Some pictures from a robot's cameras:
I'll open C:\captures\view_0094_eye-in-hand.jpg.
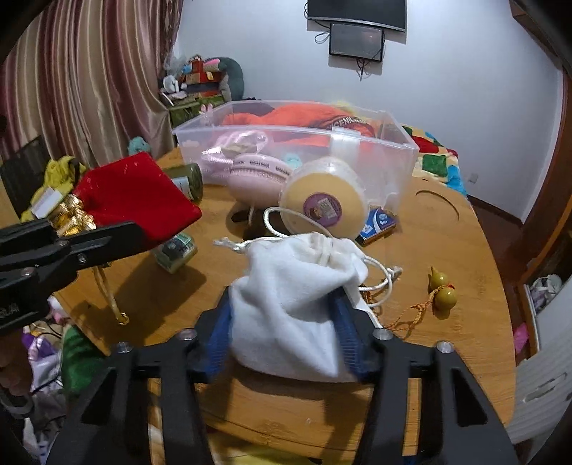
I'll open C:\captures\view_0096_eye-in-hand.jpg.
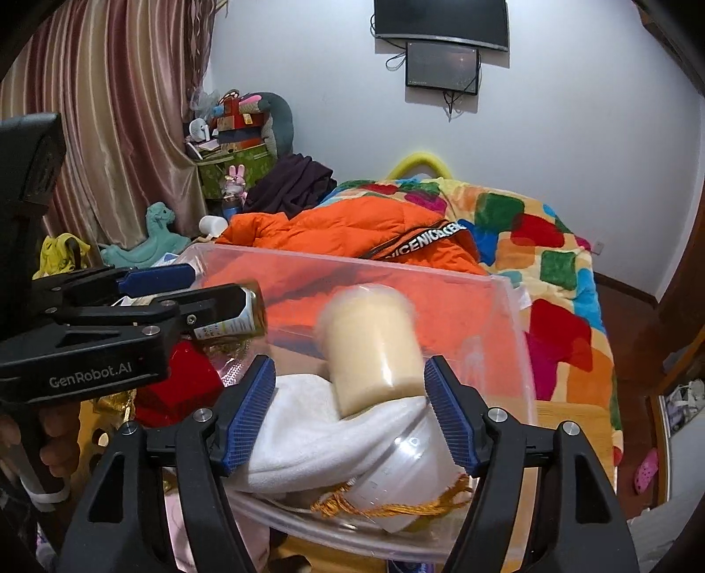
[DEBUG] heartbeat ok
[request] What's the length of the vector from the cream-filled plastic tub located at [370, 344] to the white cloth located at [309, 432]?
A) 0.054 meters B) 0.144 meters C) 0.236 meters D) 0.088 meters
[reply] A
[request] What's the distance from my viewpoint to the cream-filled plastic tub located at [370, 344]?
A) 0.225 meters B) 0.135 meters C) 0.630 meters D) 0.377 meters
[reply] B
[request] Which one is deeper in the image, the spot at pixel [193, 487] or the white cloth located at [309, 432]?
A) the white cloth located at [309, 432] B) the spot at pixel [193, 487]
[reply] A
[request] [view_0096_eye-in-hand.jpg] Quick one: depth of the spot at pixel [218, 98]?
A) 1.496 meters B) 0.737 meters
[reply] A
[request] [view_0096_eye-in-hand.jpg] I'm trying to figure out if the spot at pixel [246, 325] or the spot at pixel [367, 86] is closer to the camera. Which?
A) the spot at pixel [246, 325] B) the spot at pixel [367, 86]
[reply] A
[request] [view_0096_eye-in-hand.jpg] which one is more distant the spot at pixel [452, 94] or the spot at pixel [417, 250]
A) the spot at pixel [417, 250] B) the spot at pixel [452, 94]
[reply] B
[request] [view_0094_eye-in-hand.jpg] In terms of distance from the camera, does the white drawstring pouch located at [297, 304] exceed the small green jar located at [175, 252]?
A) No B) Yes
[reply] A
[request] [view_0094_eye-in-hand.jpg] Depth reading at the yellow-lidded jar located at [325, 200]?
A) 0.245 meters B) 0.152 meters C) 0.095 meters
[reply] B
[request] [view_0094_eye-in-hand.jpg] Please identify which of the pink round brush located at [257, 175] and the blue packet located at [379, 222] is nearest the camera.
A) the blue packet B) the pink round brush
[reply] B
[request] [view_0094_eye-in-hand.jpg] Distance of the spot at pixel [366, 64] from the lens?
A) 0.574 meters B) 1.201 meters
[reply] B
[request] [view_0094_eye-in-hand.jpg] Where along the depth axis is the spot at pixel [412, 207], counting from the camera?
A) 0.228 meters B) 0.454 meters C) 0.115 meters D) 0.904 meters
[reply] A
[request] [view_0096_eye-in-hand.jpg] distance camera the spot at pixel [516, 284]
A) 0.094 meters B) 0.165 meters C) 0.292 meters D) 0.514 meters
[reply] D
